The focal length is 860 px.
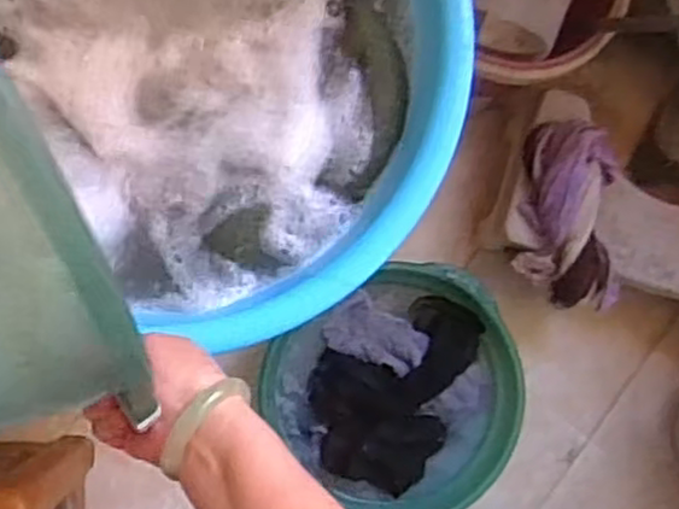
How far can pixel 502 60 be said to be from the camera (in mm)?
1032

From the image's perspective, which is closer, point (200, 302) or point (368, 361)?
point (200, 302)

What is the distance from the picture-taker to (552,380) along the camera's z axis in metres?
1.241

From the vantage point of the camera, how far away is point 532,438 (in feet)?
4.081

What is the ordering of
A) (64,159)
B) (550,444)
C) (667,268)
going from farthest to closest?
(550,444)
(667,268)
(64,159)

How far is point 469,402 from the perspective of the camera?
112.5 centimetres

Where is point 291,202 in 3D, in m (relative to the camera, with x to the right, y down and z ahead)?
(-0.035, -0.039, 0.646)

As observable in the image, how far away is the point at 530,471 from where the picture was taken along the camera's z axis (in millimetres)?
1241

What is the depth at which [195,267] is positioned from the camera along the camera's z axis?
25.02 inches

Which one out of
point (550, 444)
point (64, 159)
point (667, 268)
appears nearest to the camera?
point (64, 159)

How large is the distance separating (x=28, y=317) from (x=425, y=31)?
39.4 cm

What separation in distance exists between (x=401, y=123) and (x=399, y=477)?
604mm

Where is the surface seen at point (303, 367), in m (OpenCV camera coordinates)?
(-0.046, 0.148, 1.123)

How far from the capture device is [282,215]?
64.5cm

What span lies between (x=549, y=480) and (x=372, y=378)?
1.106 ft

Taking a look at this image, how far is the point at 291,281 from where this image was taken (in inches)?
25.09

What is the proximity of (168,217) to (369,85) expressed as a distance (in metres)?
0.181

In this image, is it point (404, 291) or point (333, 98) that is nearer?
point (333, 98)

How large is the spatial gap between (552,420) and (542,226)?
1.141 ft

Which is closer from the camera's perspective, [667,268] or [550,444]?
[667,268]

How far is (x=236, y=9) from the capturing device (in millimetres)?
650

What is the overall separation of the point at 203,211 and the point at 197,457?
225 millimetres

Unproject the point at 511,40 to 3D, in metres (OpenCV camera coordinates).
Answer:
(0.204, -0.251, 1.018)
